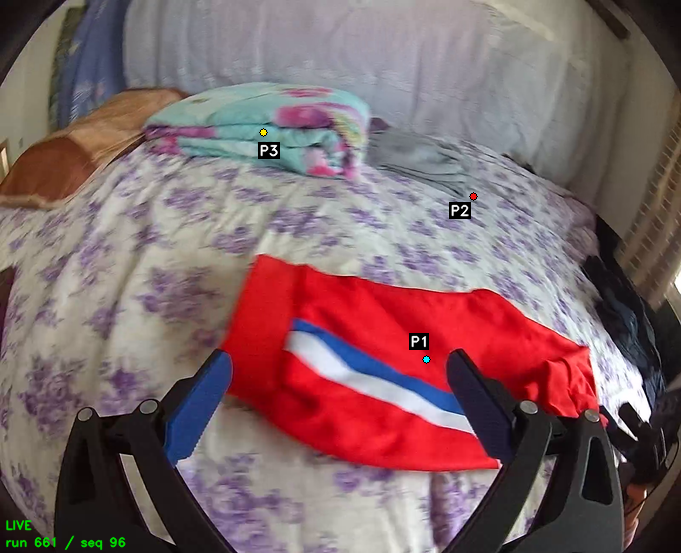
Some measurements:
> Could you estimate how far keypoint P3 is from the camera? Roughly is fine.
Somewhere near 15 inches.
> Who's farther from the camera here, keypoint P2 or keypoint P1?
It's keypoint P2.
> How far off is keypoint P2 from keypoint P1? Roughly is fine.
Looks like 22 inches.
